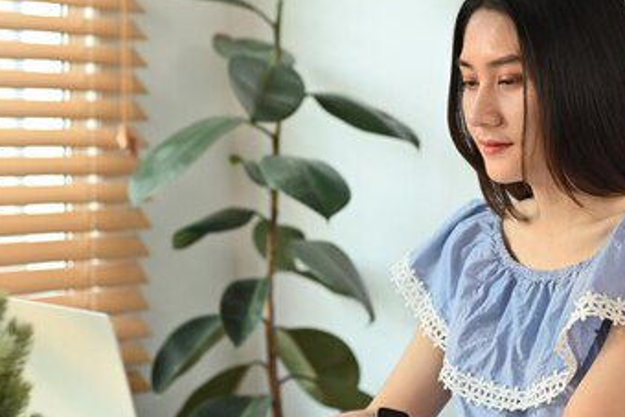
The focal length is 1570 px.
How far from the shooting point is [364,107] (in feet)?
11.2

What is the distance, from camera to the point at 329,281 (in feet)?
11.1

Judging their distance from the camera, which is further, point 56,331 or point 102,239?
point 102,239

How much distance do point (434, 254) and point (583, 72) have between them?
0.39m

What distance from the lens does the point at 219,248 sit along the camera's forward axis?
13.0 feet

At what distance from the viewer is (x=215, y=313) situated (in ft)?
12.7

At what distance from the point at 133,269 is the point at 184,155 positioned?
457 mm

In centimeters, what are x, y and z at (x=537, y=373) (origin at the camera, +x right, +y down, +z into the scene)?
(29, 21, 198)

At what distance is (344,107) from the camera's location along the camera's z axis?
11.1 ft

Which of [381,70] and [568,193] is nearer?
[568,193]

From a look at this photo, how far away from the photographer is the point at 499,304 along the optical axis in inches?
82.6

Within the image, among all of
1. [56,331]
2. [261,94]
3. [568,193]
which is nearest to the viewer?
[56,331]

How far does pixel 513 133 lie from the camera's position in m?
2.02

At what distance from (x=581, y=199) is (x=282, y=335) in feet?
5.18

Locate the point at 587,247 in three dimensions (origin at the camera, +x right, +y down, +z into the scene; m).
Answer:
(0.36, 0.05, 2.04)

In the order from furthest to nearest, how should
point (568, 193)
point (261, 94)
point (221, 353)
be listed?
point (221, 353), point (261, 94), point (568, 193)

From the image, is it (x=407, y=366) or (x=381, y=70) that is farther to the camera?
(x=381, y=70)

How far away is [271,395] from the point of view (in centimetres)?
353

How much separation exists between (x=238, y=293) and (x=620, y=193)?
151 cm

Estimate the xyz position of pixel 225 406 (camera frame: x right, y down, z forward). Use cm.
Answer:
(-19, 44, 347)

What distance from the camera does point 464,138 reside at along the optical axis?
227 centimetres

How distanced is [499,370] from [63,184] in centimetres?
170

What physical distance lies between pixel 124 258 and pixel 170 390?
38cm
